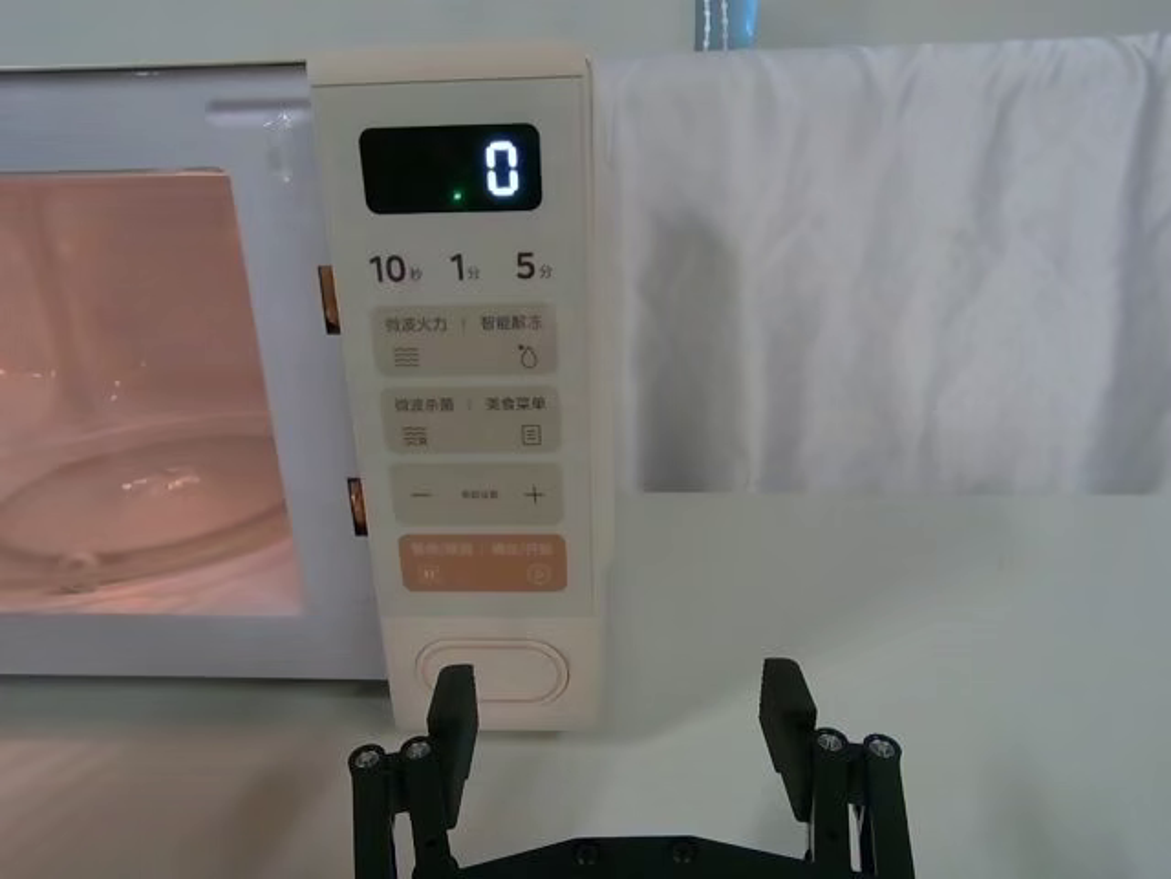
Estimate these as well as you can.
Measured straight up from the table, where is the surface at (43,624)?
5.7 cm.
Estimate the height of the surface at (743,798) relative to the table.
0.0 cm.
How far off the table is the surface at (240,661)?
4.3 cm.
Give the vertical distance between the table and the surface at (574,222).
20.4 cm.
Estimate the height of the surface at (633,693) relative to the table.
0.0 cm.
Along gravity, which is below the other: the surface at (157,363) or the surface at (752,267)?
The surface at (157,363).
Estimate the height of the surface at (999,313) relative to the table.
11.4 cm.
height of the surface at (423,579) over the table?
8.2 cm.
